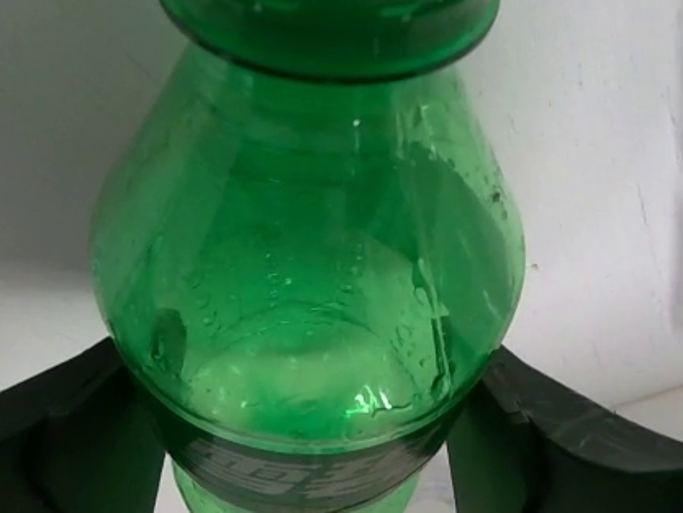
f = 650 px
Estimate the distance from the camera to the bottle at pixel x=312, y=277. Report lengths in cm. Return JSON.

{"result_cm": 7.7}

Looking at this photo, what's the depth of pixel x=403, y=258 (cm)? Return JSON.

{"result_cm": 7.9}

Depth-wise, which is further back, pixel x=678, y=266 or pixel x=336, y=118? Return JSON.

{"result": "pixel x=678, y=266"}

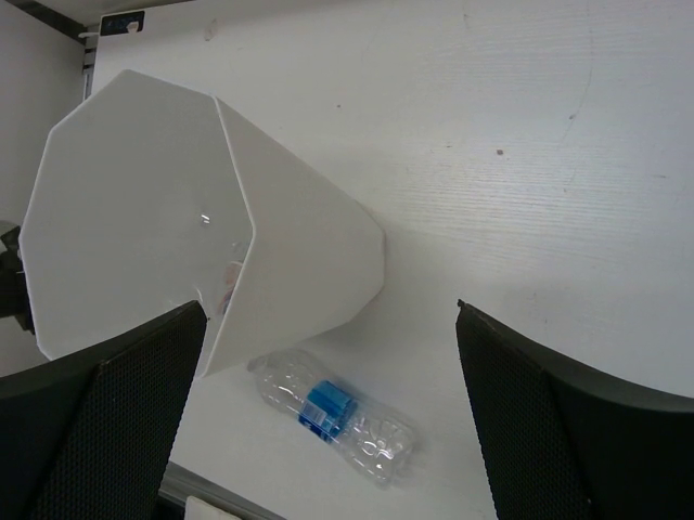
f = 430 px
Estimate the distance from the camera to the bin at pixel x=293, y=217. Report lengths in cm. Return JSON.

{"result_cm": 27.1}

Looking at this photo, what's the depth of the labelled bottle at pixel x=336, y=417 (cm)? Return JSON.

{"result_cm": 45.2}

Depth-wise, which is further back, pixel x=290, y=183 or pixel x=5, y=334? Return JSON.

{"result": "pixel x=5, y=334"}

